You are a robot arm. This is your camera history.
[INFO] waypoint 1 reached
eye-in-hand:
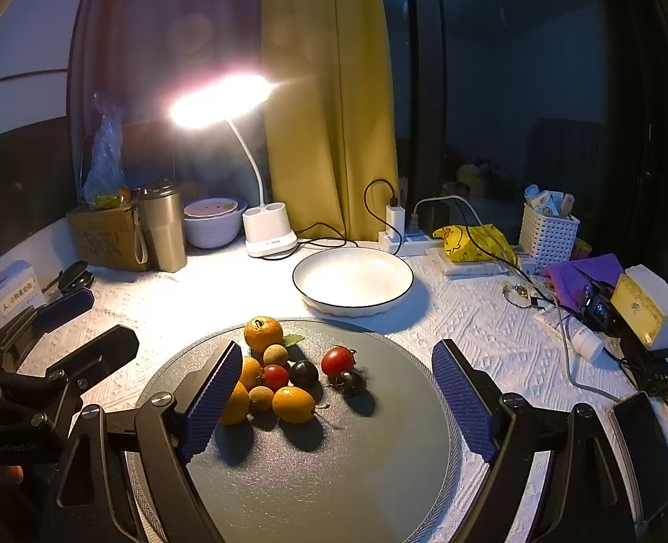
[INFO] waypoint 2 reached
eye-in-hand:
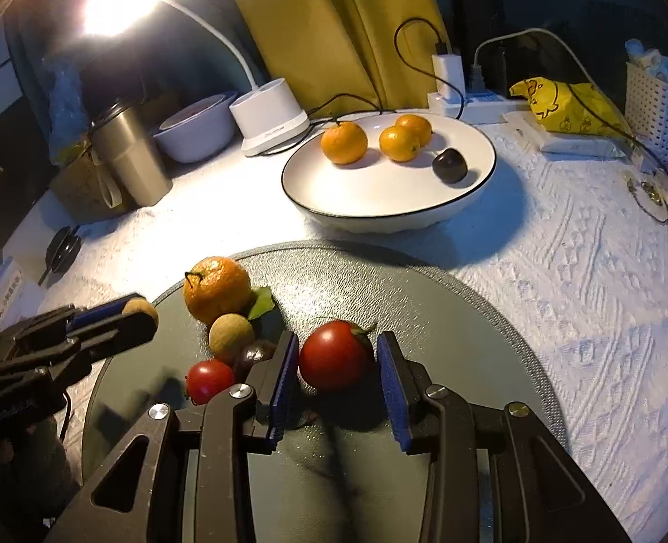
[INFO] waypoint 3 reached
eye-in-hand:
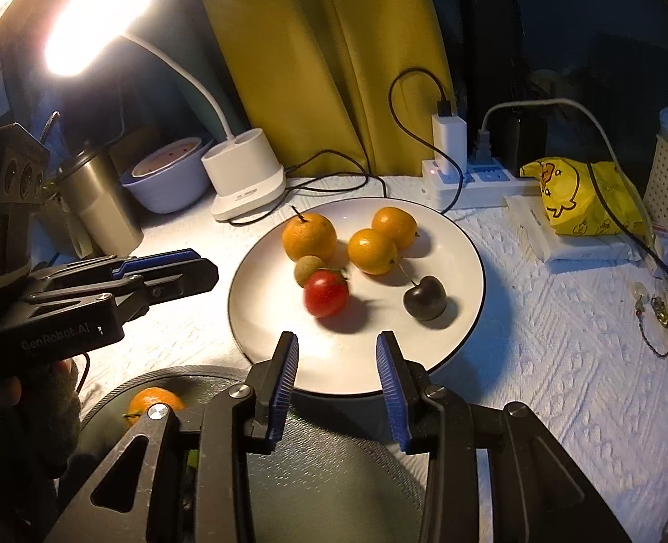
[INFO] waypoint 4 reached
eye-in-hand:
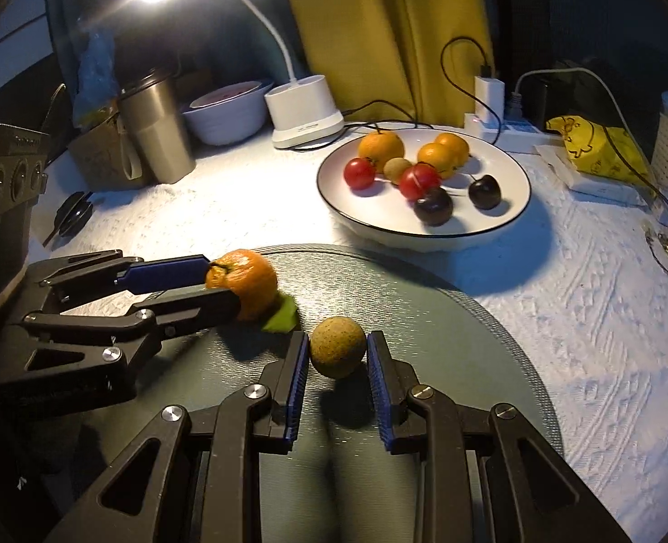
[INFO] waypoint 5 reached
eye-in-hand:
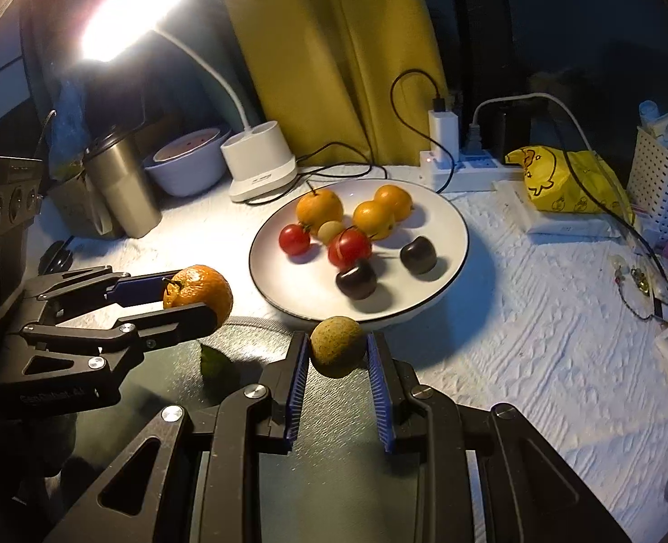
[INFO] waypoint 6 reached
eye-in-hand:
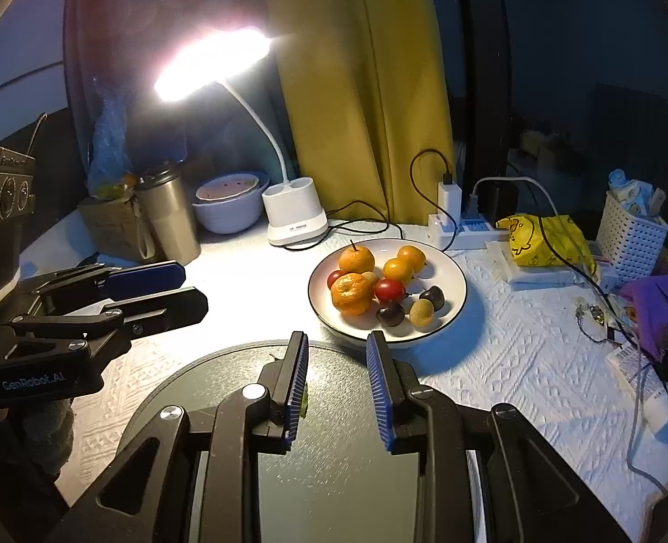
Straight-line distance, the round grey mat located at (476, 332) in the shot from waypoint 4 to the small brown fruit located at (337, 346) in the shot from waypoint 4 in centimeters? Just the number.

8.0

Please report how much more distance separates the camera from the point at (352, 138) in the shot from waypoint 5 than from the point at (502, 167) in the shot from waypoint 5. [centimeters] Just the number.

9.8

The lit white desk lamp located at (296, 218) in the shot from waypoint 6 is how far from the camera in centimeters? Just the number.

46.4

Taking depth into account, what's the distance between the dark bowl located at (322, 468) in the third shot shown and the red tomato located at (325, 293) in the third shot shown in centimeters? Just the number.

10.4

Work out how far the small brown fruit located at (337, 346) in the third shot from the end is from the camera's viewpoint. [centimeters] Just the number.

11.1

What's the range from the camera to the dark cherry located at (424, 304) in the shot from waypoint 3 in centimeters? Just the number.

16.2

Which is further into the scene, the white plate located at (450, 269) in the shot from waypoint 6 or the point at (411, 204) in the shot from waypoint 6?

point at (411, 204) in the shot from waypoint 6

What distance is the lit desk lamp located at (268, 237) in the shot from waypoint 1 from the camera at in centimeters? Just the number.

55.4

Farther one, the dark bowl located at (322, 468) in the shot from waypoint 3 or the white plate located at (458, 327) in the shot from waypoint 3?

white plate

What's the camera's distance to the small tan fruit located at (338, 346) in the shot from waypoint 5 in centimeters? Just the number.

11.1

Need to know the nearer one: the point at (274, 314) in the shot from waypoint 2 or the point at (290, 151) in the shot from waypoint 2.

point at (274, 314) in the shot from waypoint 2

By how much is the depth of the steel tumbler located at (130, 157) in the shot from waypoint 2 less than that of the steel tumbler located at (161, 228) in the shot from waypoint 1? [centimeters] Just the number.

13.7

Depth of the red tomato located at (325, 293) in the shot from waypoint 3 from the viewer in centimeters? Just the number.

17.0

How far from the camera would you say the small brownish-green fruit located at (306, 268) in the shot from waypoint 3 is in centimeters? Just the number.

19.1

